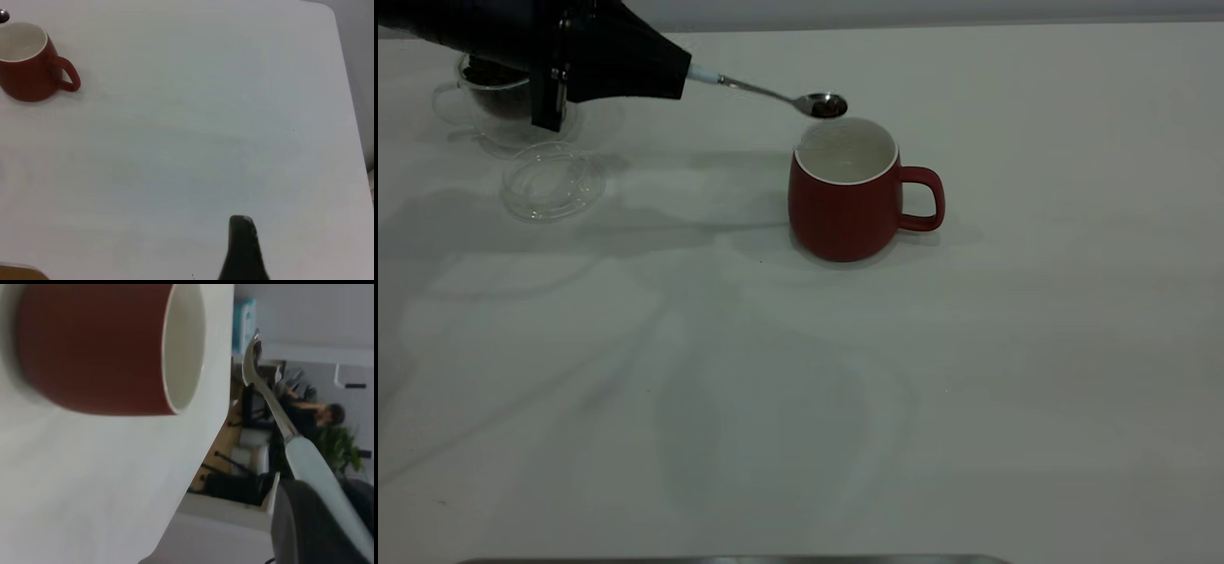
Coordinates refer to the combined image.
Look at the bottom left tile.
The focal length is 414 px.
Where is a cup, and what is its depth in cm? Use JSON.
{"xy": [95, 337], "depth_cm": 19.9}
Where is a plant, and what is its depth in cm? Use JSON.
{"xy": [340, 445], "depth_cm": 327.2}
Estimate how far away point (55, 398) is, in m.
0.229
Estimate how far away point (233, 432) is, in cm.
417.3
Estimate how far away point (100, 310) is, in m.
0.198
